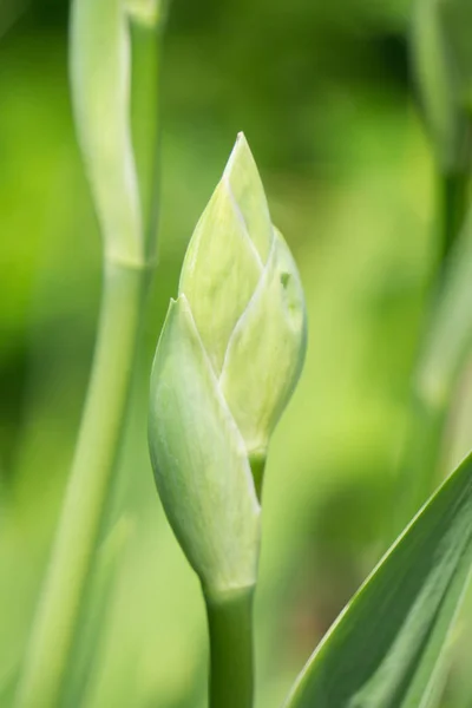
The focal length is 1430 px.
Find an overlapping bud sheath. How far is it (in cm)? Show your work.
Location: (227, 375)
Endpoints: (205, 584), (244, 138)
Size in pixels = √((244 - 205)² + (584 - 138)²) = 448 px
Actual size ≈ 7.4 cm
Distance = focal length · actual size / size in pixels = 1430 · 7.4 / 448 = 23.6 cm
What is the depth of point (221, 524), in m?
0.240
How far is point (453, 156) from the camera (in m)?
0.342
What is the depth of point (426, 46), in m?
0.330
